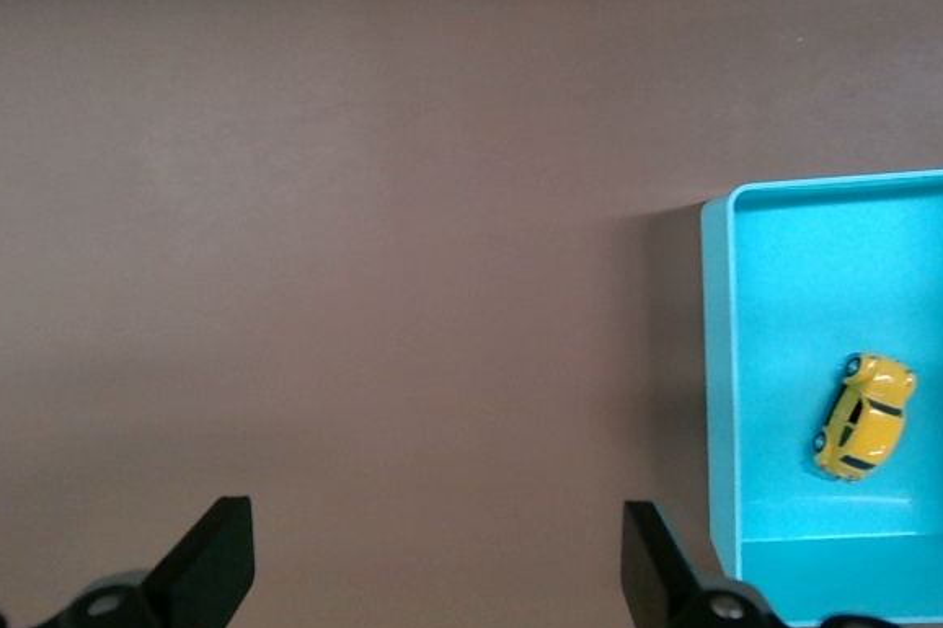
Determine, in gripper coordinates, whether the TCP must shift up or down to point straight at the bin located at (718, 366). Down
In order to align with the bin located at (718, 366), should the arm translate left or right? Right
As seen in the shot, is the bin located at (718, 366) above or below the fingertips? Above
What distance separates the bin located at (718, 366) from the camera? Around 19.6 in
